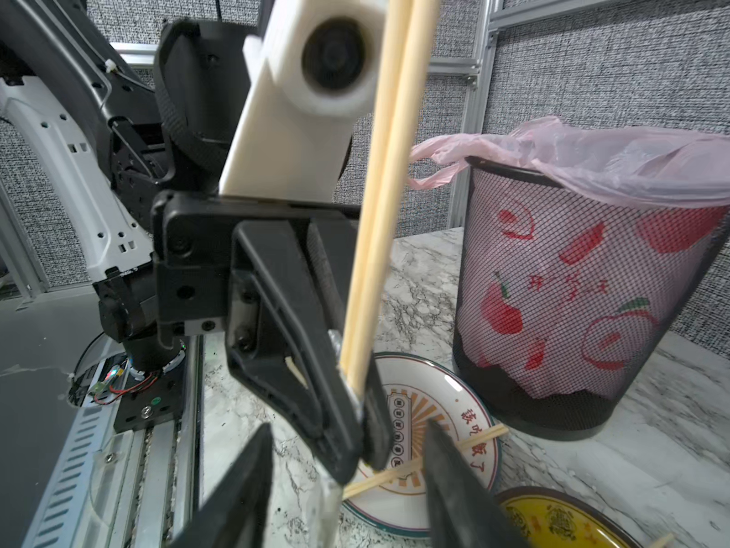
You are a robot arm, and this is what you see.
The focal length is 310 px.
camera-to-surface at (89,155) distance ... 0.301 m
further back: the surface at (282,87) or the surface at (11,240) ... the surface at (11,240)
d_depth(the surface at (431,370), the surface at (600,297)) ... 0.138 m
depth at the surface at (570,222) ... 0.254 m
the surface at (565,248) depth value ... 0.265 m
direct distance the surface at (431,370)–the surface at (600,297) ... 0.205 m
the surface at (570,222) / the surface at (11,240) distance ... 0.853 m
